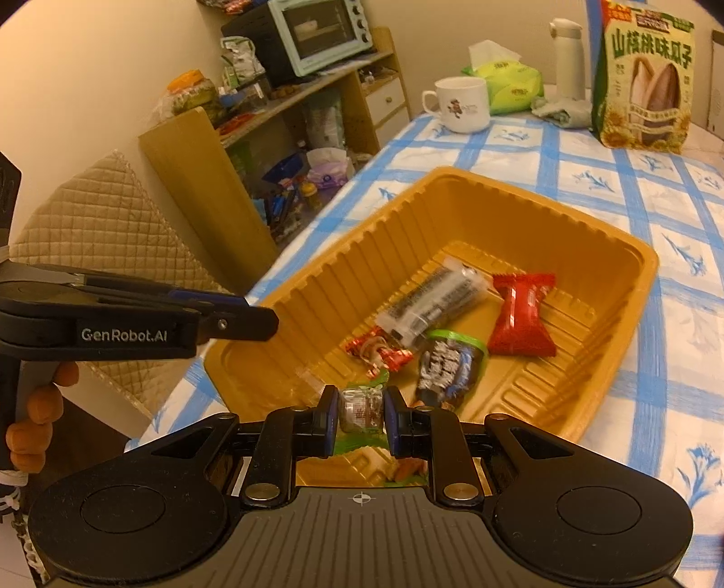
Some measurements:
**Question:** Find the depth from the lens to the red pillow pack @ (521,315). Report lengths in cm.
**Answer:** 21.7 cm.

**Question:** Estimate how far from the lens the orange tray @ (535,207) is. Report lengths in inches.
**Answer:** 9.2 in.

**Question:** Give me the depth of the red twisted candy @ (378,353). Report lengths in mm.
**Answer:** 236 mm.

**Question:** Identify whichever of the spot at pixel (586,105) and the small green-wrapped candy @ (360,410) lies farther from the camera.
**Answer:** The spot at pixel (586,105).

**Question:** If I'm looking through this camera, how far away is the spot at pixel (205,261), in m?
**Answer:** 1.062 m.

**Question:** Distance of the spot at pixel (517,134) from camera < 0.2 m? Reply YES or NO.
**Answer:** NO.

